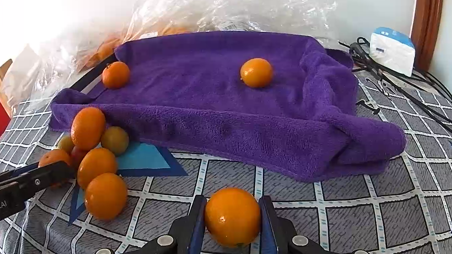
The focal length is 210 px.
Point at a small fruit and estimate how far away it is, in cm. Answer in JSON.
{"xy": [89, 122], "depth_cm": 14.6}
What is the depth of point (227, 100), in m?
0.206
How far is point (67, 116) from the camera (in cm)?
18.9
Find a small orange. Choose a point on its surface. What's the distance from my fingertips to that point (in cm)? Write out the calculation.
Where the fingertips would meet: pixel (234, 205), depth ≈ 12.9 cm
Small orange: pixel (233, 211), depth ≈ 9.7 cm
Ahead = object depth - fingertip depth = 9.7 - 12.9 = -3.2 cm
Right of the fingertips ≈ -0.1 cm
Down from the fingertips ≈ -0.6 cm
Total distance = √(ahead² + right² + down²) = √((-3.2)² + (-0.1)² + (-0.6)²) = 3.3 cm
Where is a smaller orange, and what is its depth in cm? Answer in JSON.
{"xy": [115, 76], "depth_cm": 23.8}
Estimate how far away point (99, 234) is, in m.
0.119
